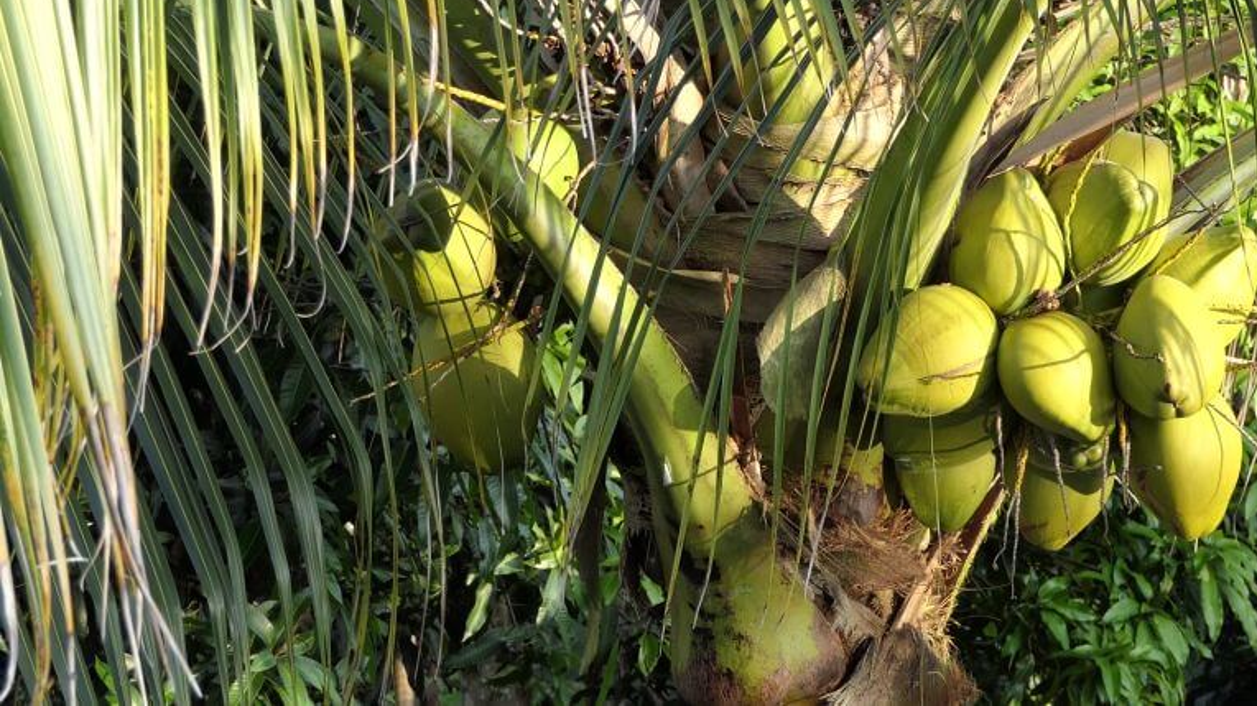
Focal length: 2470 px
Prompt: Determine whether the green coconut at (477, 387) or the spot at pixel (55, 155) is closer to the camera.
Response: The spot at pixel (55, 155)

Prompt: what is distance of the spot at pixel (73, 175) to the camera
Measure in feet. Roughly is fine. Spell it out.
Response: Six feet

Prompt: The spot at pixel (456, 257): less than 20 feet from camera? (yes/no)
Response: Yes

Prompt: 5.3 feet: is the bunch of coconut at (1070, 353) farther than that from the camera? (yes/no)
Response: Yes

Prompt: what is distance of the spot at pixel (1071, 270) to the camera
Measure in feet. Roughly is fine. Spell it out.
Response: Eleven feet

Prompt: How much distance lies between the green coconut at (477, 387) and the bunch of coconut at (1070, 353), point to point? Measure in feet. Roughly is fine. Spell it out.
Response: Three feet

